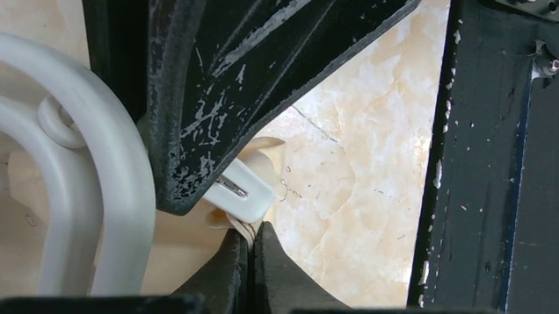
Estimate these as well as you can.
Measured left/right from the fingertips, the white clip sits 0.4 cm left.
